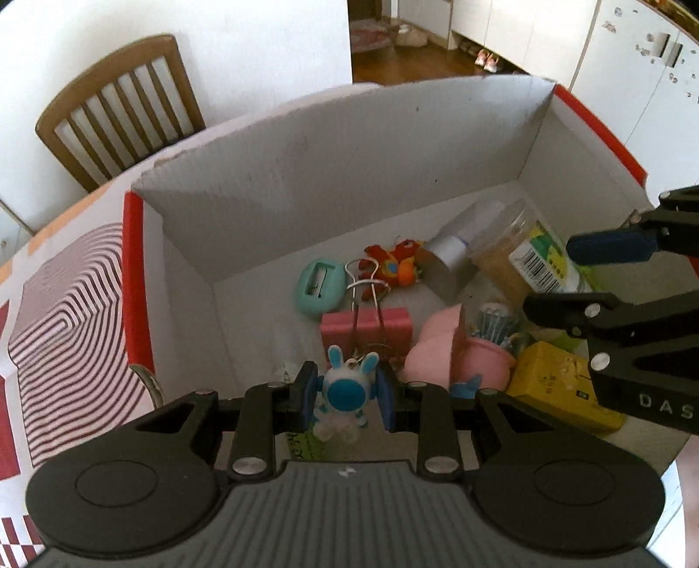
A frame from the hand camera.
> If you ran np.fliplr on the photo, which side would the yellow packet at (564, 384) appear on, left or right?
left
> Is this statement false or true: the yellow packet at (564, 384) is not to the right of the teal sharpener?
false
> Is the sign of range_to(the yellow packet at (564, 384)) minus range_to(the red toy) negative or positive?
negative
